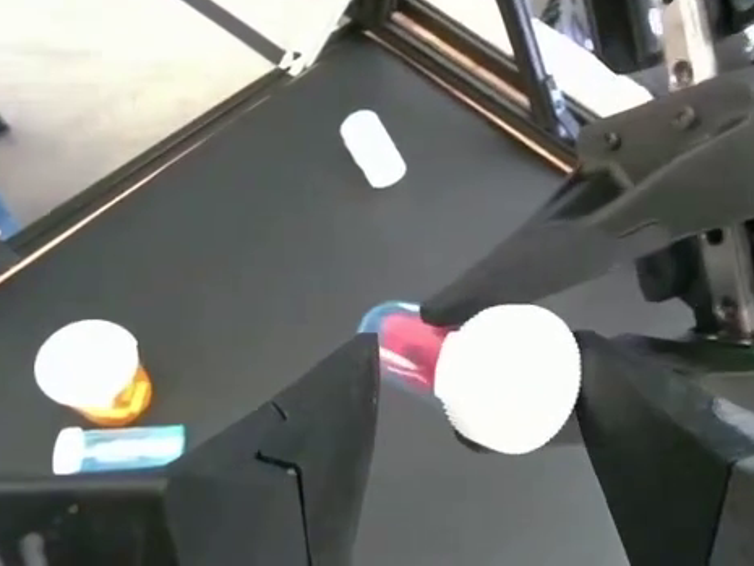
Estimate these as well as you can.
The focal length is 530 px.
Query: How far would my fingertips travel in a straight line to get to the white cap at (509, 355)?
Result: 1.6 centimeters
